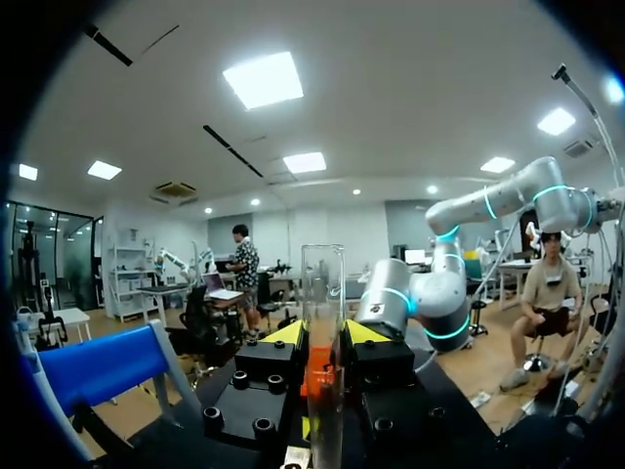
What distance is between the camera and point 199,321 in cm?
142.4

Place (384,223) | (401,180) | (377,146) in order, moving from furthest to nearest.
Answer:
(384,223) → (401,180) → (377,146)

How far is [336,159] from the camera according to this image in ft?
10.254

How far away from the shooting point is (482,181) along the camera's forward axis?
360.6cm

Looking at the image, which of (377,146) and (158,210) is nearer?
(377,146)

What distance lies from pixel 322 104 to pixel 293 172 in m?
1.750

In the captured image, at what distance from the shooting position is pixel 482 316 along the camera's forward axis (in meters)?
2.454

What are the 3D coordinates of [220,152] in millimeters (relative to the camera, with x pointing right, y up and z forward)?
(-1426, 1278, 2421)

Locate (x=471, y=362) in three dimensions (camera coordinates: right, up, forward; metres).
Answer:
(1.420, -1.132, 1.368)

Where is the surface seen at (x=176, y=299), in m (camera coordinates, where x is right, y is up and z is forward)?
(-3.555, -1.319, 3.987)

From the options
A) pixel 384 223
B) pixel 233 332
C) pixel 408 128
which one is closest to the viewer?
pixel 408 128

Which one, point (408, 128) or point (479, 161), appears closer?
point (408, 128)

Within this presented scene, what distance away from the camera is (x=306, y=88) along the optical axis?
59.88 inches

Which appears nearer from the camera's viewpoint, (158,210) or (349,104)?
(349,104)

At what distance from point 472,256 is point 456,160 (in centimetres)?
190.6

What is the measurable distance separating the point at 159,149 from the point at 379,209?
497.7cm

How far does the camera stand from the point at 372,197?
502.4 cm

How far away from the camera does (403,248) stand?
16.473 ft

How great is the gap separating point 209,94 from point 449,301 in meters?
2.198

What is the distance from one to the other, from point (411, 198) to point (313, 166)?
3184 mm

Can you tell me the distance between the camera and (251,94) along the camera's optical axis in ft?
4.638

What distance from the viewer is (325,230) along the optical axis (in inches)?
209.05

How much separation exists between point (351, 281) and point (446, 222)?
231.2 cm
